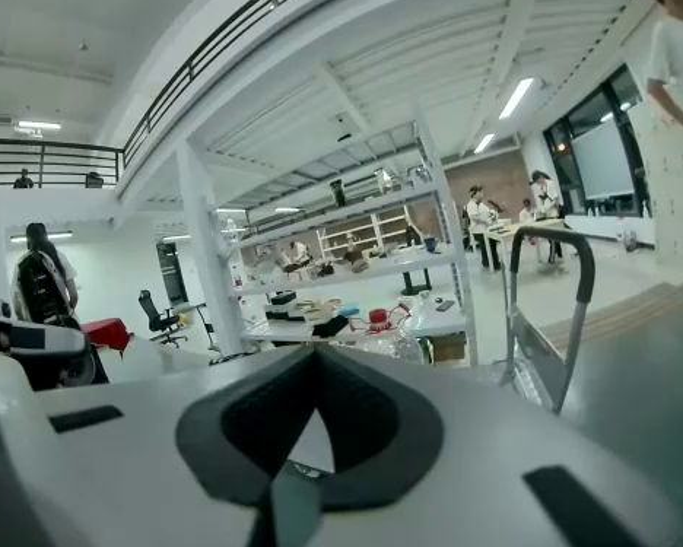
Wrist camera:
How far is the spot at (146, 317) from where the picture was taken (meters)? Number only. 3.82
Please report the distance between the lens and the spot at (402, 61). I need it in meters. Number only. 1.62
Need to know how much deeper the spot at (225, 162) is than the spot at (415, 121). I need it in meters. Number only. 1.53
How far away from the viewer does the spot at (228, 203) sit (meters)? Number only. 1.78
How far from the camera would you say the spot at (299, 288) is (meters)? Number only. 1.60
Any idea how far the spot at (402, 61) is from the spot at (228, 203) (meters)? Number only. 2.28
